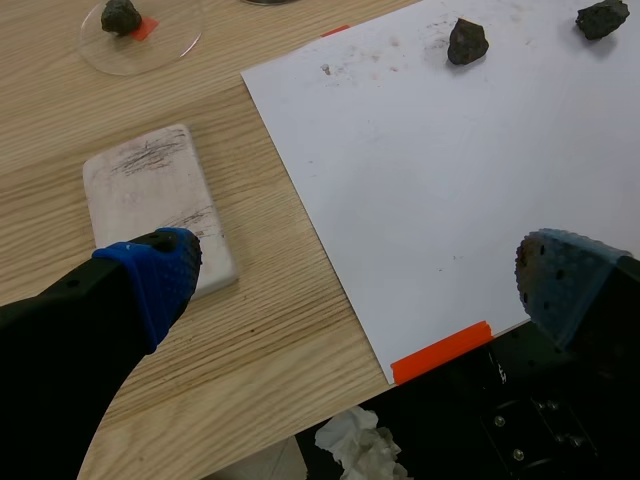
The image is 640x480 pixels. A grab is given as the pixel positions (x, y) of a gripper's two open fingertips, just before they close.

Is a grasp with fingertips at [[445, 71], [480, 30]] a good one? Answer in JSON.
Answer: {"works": true}

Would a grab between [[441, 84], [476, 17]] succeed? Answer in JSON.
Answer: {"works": true}

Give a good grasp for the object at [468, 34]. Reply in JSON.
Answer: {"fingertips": [[437, 12], [488, 88]]}

